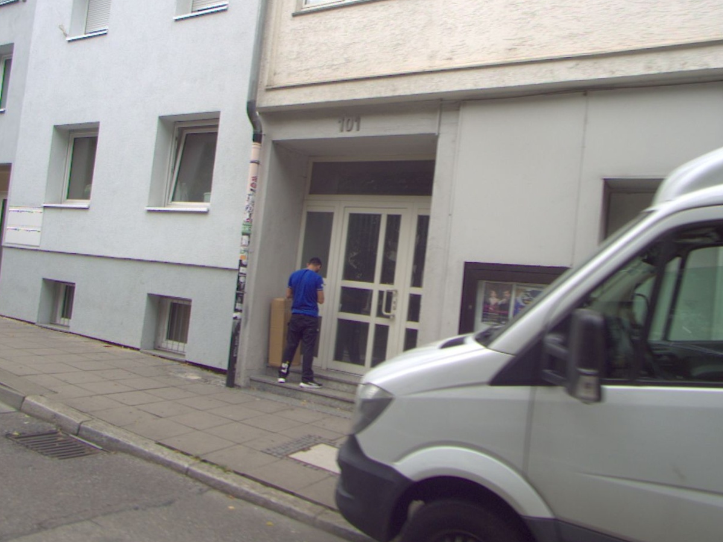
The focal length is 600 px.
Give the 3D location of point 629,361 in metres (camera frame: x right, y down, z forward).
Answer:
(1.12, 0.36, 2.47)

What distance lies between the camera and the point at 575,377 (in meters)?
2.32

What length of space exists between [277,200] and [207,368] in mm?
2565

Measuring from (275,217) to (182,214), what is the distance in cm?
182

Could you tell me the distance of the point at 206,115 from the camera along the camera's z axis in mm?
8941

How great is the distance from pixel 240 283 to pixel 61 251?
465 centimetres

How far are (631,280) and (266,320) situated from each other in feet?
19.6

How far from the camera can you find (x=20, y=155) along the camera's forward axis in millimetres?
11232

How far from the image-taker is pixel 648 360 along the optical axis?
95.6 inches

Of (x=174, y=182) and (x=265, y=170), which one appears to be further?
(x=174, y=182)

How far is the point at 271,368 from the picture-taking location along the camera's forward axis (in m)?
7.97

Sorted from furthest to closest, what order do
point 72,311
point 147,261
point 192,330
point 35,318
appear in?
point 35,318 → point 72,311 → point 147,261 → point 192,330

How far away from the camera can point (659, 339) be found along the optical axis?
2.45 meters

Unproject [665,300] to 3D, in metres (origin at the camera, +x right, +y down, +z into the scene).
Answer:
(1.25, 0.12, 2.44)

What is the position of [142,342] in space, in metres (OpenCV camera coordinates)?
(-3.38, 1.06, 9.13)

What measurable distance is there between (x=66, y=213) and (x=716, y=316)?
1040 centimetres

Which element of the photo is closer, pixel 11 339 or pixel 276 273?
pixel 276 273

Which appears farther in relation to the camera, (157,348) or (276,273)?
(157,348)

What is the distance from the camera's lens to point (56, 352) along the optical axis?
8220 millimetres

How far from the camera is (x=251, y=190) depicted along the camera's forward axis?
764 centimetres

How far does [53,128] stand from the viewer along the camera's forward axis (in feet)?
35.4

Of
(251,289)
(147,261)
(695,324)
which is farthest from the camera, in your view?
(147,261)

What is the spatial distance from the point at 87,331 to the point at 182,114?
12.4ft
